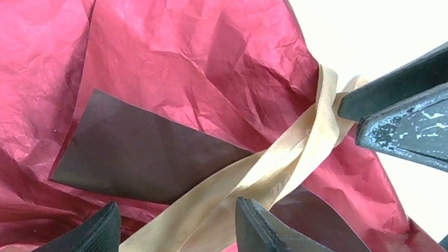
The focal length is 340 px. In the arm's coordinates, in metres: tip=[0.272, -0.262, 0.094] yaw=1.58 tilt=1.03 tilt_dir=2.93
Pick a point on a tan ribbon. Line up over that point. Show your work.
Tan ribbon: pixel (189, 234)
Where the gripper would land: (181, 207)
Offset right in the image ≈ 0.004 m
Offset up in the image ≈ -0.012 m
Image right, in the arm's axes = (cos(yaw), sin(yaw)) = (cos(1.58), sin(1.58)) = (-0.009, 1.000)
Image up, in the arm's axes = (-sin(yaw), cos(yaw)) = (-1.000, -0.009)
Move = offset right · image right + offset up · image up = 0.004 · (-0.009, 1.000) + (-0.012) · (-1.000, -0.009) = (0.012, 0.004) m
Goal = tip + move = (0.272, -0.262) + (0.012, 0.004) = (0.284, -0.258) m
Length of the move = √(0.012² + 0.004²) = 0.013 m
Lined up to begin with (within 0.02 m)? 0.013 < 0.02, so yes
